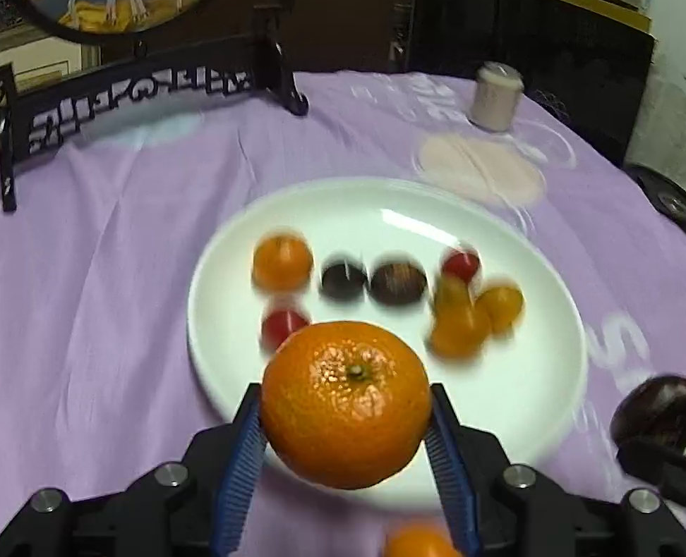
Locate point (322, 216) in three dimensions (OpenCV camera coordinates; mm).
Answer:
(-16, -49, 338)

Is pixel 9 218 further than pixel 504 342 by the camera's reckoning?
Yes

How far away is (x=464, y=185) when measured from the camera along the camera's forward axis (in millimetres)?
434

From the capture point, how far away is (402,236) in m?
0.345

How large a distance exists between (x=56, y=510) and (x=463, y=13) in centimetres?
131.3

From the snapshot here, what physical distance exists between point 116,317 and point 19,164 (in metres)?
0.314

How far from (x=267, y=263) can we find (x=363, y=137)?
0.277 m

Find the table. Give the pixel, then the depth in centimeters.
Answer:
[62,329], 25.3 centimeters

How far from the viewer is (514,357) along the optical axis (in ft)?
0.893

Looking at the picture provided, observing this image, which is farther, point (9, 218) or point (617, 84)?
point (617, 84)

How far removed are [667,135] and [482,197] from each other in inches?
57.42

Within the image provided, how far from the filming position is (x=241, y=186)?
1.271 feet

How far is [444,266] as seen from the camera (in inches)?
11.89

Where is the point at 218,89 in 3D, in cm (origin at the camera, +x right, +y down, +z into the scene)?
(-16.3, -24.8, 51.4)

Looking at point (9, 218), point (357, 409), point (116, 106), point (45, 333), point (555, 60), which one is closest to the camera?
point (357, 409)

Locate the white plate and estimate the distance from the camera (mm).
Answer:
(542, 400), 238 mm

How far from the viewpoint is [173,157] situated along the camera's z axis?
1.410 ft

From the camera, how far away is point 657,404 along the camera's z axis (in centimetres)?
12.5

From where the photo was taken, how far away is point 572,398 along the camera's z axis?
220 millimetres
